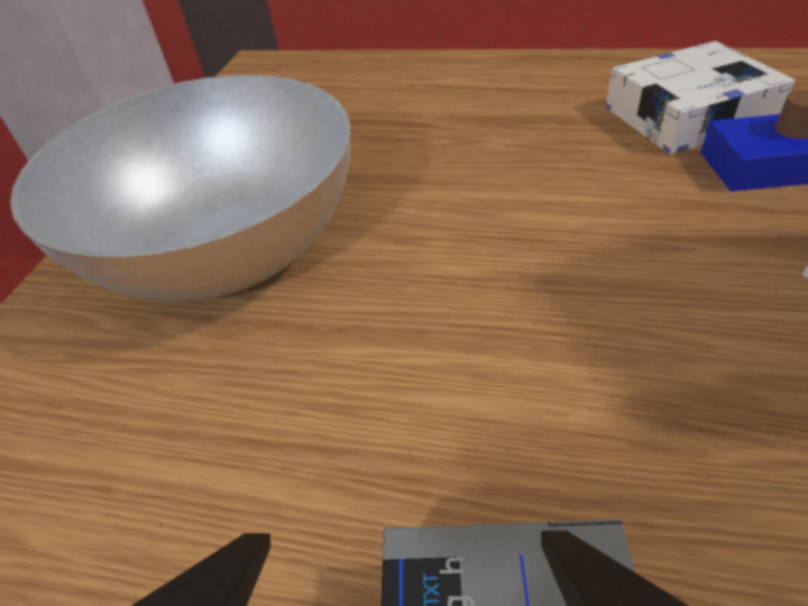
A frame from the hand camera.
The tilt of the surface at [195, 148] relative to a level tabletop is 59°.
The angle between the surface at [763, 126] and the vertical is 90°.
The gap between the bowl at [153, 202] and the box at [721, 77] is 22 centimeters.
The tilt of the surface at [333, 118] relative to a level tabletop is 80°.
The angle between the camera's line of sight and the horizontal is 45°.
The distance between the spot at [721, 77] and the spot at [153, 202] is 41 centimeters.
